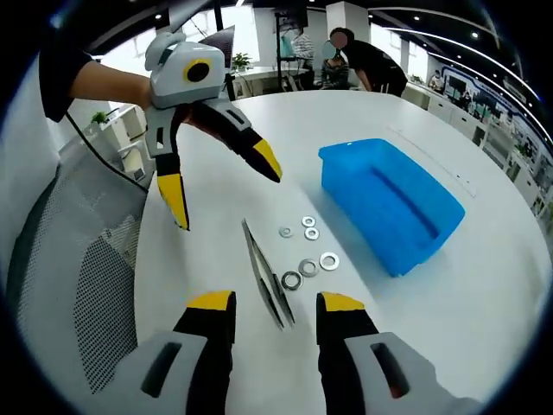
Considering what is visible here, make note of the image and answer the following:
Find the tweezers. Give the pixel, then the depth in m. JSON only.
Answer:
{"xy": [275, 286], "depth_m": 0.152}

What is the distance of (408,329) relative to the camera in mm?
106

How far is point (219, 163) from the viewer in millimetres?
293

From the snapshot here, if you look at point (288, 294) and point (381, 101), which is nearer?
point (288, 294)

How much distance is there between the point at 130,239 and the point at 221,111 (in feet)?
0.726

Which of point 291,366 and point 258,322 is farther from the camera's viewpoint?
point 258,322

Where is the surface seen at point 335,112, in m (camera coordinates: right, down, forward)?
(0.165, -0.279, 0.447)

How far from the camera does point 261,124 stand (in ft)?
1.318

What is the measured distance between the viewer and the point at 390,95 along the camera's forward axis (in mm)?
757

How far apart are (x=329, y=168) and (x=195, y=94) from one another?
168 millimetres

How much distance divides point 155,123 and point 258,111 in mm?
414

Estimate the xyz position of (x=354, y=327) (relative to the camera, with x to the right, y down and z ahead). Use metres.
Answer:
(0.036, 0.054, 0.067)

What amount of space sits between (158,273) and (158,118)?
0.162m

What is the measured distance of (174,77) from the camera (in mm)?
111

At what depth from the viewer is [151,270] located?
0.164m

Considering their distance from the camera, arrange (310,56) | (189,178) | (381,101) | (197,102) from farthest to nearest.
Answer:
(310,56), (381,101), (189,178), (197,102)

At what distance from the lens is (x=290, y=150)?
304 millimetres

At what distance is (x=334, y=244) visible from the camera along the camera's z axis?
0.177 metres
